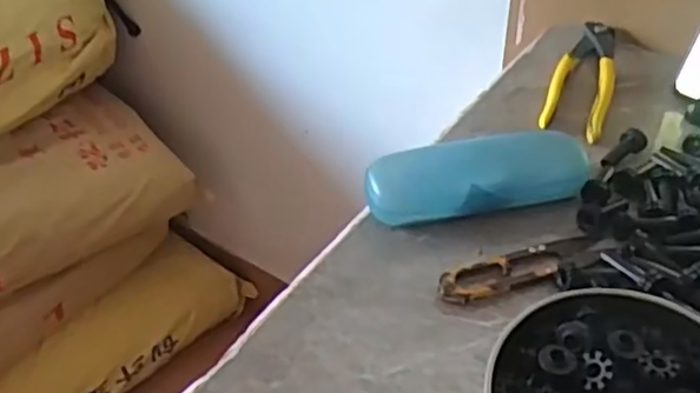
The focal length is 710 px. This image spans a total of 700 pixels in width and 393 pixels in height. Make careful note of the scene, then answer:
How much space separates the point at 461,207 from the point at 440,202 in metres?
0.014

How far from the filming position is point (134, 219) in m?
1.108

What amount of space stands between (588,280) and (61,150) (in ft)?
2.881

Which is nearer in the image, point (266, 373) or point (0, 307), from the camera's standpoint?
point (266, 373)

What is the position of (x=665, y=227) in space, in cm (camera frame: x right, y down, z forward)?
(20.2, 2.0, 45.7)

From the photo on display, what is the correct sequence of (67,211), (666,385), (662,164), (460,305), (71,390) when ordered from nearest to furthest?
(666,385) < (460,305) < (662,164) < (67,211) < (71,390)

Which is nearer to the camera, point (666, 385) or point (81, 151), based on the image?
point (666, 385)

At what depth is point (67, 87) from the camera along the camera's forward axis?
41.72 inches

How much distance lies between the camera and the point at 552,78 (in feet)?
1.919

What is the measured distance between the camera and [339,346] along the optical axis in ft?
1.276

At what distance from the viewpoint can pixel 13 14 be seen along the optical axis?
36.77 inches

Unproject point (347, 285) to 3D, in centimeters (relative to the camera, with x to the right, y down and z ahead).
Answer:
(-0.2, 5.3, 42.3)

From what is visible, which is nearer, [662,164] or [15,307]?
[662,164]

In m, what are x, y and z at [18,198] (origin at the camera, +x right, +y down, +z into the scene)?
(-0.466, 0.002, 1.003)

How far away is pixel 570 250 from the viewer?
17.68 inches

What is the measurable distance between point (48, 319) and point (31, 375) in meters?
0.087

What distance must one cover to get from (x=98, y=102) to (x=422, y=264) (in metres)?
0.872

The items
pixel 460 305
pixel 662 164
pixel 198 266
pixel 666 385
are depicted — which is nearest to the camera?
pixel 666 385

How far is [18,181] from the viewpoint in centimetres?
101.0

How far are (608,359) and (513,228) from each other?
13.2 centimetres

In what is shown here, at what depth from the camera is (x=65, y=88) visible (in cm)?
105.5

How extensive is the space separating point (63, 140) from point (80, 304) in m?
0.275

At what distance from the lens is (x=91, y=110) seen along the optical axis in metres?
1.144
